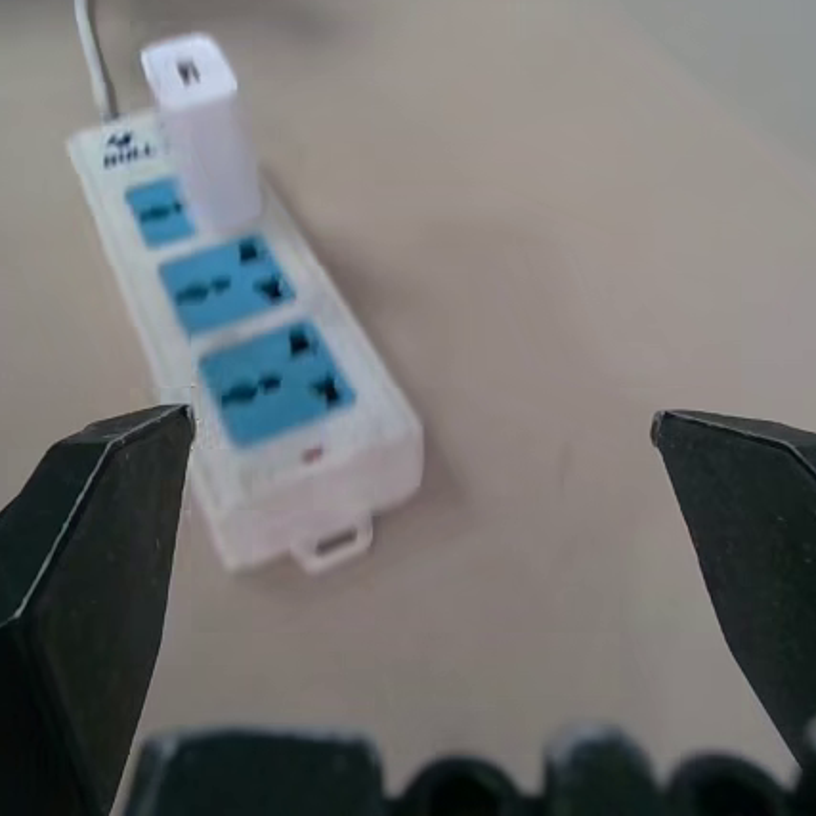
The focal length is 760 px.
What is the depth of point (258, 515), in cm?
17.5
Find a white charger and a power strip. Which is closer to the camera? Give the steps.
White charger: pixel (190, 75), depth ≈ 20.5 cm
Power strip: pixel (308, 432), depth ≈ 18.2 cm
Compare the depths: 18.2 < 20.5
Answer: power strip
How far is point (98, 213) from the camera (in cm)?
23.7
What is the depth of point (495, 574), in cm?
17.8
